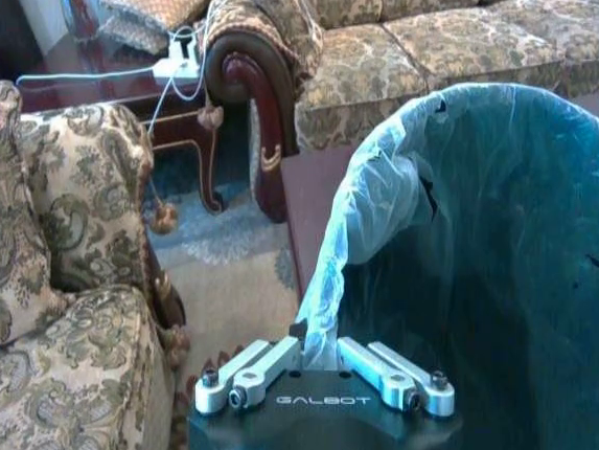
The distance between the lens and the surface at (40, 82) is 140 cm.
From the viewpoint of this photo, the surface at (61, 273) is 78 cm away.
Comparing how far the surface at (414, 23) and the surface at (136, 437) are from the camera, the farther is the surface at (414, 23).
